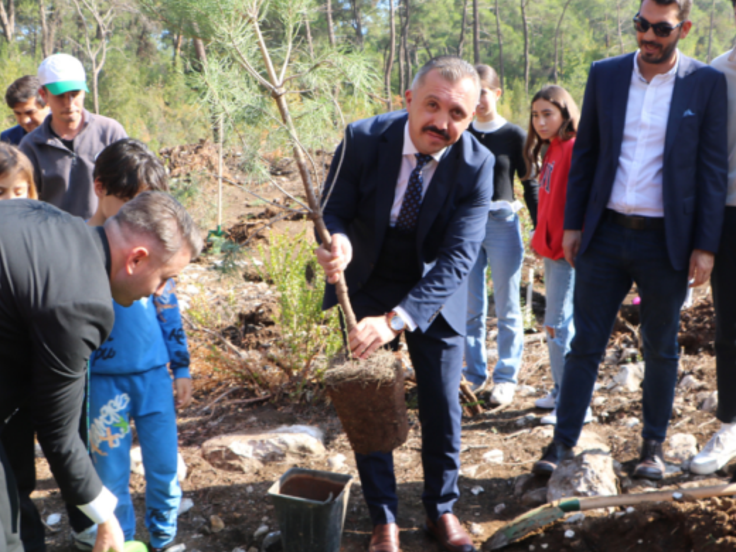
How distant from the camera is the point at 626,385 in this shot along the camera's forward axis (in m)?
3.75

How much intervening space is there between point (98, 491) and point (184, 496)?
141cm

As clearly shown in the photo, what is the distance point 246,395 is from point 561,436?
1.95 m

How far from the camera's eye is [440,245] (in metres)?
2.45

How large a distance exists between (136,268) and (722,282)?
2.24 meters

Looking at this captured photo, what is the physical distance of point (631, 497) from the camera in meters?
2.34

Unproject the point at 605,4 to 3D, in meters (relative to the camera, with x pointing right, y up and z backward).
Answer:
(14.90, 17.03, -41.35)

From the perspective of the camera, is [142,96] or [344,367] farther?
[142,96]

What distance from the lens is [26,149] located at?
3.13 meters

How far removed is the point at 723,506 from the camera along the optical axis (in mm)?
2241

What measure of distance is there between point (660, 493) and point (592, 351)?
60 cm

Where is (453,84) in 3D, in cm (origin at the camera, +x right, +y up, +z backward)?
(28, 62, -217)

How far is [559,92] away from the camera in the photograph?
330cm

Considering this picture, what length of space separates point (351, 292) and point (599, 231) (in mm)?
1035

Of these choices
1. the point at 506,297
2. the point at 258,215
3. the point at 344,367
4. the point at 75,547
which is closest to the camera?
the point at 344,367

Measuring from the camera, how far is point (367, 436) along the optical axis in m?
2.32

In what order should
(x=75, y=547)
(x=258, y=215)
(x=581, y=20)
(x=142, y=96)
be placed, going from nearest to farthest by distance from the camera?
(x=75, y=547) < (x=258, y=215) < (x=142, y=96) < (x=581, y=20)

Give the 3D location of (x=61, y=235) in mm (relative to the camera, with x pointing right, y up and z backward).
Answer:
(-667, 88, -1510)

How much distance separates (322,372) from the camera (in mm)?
3804

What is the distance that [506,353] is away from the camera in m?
3.80

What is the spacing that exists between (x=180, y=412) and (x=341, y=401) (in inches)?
77.8

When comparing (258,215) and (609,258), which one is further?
(258,215)
